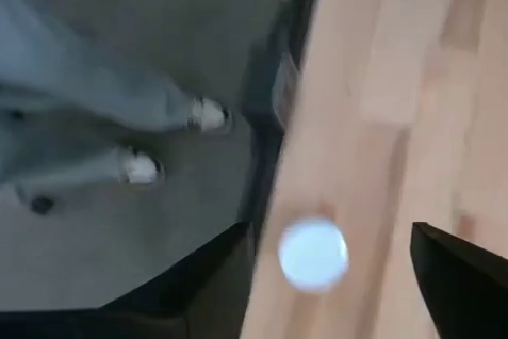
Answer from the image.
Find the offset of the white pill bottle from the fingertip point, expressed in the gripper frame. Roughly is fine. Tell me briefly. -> It's 5 mm to the left, 52 mm down and 68 mm forward.
